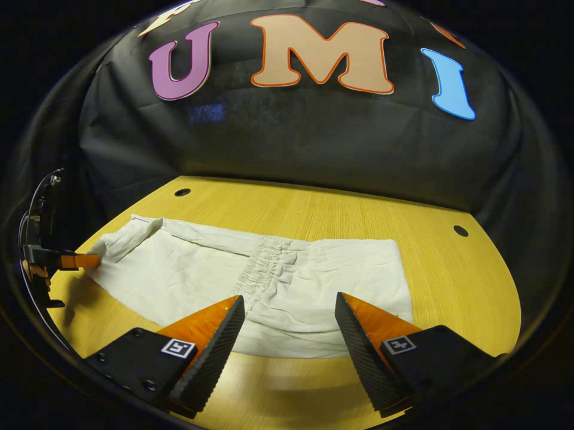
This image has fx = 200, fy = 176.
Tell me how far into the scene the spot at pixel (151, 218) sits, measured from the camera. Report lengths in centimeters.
43 centimeters

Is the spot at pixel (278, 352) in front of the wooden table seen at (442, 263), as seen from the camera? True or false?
true

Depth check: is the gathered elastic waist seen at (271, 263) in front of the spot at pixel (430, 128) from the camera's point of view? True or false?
true

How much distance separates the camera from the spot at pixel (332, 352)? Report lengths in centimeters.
17 centimeters

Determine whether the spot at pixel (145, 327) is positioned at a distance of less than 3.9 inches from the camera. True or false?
false

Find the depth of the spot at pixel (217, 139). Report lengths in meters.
0.52 meters

